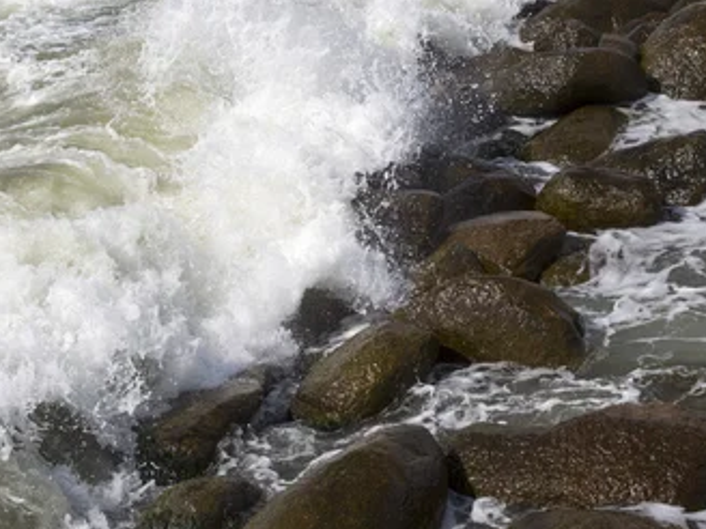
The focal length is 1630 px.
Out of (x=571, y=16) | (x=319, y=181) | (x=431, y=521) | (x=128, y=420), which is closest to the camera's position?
(x=431, y=521)

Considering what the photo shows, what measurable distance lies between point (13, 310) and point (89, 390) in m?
0.65

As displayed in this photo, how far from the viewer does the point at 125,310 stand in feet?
26.0

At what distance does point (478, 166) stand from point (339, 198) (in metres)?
0.85

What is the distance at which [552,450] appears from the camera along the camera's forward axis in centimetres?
642

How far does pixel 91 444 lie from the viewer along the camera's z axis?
23.5 ft

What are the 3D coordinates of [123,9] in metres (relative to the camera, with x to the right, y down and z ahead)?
(-1.73, -1.93, 12.45)

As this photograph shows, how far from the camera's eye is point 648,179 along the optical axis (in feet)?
29.2

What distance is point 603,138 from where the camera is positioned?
31.7 ft

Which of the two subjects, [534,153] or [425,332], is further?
[534,153]

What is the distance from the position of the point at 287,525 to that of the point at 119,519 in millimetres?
957

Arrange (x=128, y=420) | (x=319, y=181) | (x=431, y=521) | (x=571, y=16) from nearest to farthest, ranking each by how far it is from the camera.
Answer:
(x=431, y=521)
(x=128, y=420)
(x=319, y=181)
(x=571, y=16)

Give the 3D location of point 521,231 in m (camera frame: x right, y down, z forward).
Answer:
(0.86, -0.17, 8.22)

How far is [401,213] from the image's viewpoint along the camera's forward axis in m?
8.66

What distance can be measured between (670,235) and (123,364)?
2.98m

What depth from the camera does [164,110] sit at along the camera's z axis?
1018 cm

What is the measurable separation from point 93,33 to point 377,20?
2.08 meters

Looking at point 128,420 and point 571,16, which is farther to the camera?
point 571,16

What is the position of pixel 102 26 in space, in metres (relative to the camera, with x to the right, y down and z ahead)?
(-1.84, -1.74, 12.06)

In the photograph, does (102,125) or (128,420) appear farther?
(102,125)

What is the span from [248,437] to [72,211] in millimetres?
2284

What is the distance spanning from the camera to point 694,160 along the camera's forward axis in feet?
29.3

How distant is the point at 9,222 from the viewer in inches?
336
